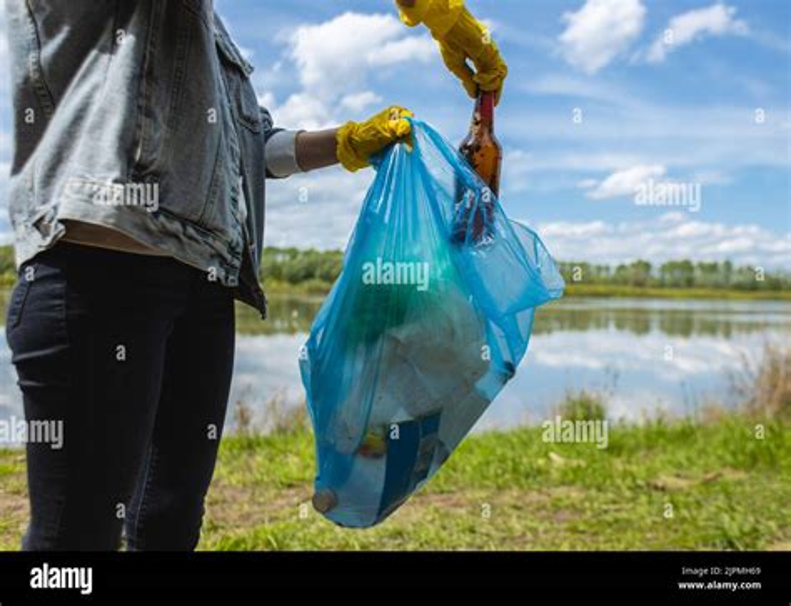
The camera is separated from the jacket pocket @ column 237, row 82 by 185 cm.
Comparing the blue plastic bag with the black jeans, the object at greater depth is the blue plastic bag.
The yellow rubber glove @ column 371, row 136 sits 191 cm from the camera.
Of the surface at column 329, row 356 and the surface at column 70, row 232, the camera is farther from the surface at column 329, row 356.
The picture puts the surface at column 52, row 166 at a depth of 157 cm.
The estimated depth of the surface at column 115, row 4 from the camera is 160 cm.
